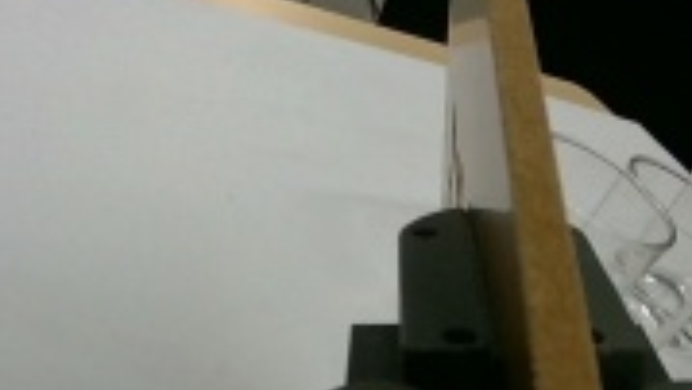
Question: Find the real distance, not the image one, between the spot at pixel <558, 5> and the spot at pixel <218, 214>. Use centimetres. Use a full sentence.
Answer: In the real scene, the spot at pixel <558, 5> and the spot at pixel <218, 214> are separated by 148.0 cm, point to point.

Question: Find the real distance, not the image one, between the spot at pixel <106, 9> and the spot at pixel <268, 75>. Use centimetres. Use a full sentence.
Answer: In the real scene, the spot at pixel <106, 9> and the spot at pixel <268, 75> are separated by 9.0 cm, point to point.

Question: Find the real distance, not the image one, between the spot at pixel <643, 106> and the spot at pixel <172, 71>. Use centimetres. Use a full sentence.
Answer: In the real scene, the spot at pixel <643, 106> and the spot at pixel <172, 71> are separated by 128.9 cm, point to point.

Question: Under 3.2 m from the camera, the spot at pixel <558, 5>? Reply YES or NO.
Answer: YES

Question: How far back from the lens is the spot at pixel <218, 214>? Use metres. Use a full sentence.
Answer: Seen from the camera, the spot at pixel <218, 214> lies at a depth of 0.350 m.

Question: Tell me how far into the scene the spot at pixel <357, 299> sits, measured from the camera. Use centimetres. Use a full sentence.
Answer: Along the camera's viewing axis, the spot at pixel <357, 299> is 34.8 cm out.

